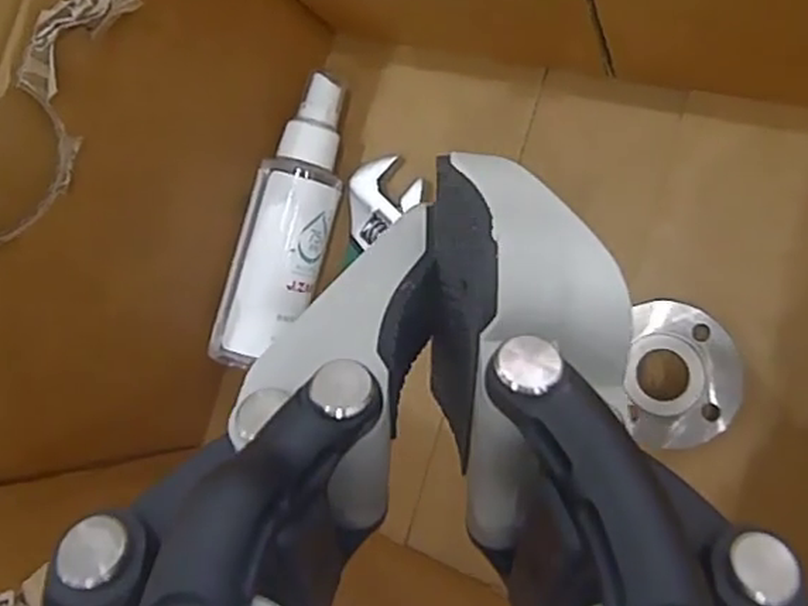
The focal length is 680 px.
- Scanning upward from the bottom edge of the image, which of the spray bottle at pixel 286,240 or the metal flange at pixel 681,373 do you hit first?
- the metal flange
- After mirroring the image left-to-right, would the metal flange at pixel 681,373 sit to the right or left of the adjustable wrench at pixel 377,197?
- left
- Seen by the camera, which item is not farther left, the metal flange at pixel 681,373 or the spray bottle at pixel 286,240?
- the metal flange
